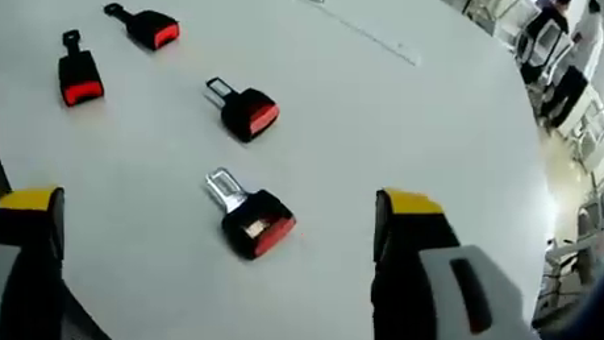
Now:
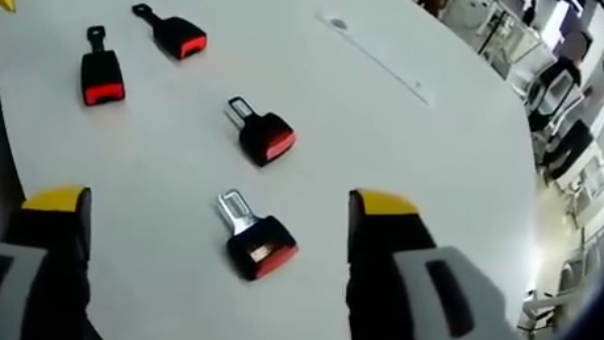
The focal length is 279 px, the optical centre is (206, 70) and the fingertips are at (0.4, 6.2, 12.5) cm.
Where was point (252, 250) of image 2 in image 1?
[246, 226]
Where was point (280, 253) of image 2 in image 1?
[277, 227]
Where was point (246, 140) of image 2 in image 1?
[228, 118]
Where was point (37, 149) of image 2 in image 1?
[24, 155]
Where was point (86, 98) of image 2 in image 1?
[66, 99]
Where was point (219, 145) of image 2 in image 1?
[201, 127]
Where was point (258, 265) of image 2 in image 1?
[255, 241]
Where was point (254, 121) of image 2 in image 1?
[234, 99]
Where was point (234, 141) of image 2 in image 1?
[216, 121]
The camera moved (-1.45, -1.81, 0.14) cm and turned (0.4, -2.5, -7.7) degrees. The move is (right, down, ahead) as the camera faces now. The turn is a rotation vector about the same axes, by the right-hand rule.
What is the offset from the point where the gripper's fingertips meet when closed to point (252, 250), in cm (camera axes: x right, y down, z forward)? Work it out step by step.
Match in image 1: (246, 226)
Lens distortion: too large to triangulate
Estimated depth ≈ 18.6 cm
Right of the camera ≈ 3.6 cm
Down from the camera ≈ 14.3 cm
From the fingertips = (right, down, depth) - fingertips = (3.6, 14.3, 18.6) - (0.4, 6.2, 12.5) = (3.2, 8.1, 6.1) cm
Between the fingers? no
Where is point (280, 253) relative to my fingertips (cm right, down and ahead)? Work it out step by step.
Match in image 1: (277, 227)
Lens distortion: too large to triangulate
Estimated depth ≈ 18.5 cm
Right of the camera ≈ 6.1 cm
Down from the camera ≈ 14.9 cm
From the fingertips = (right, down, depth) - fingertips = (6.1, 14.9, 18.5) - (0.4, 6.2, 12.5) = (5.7, 8.7, 6.0) cm
Between the fingers? no
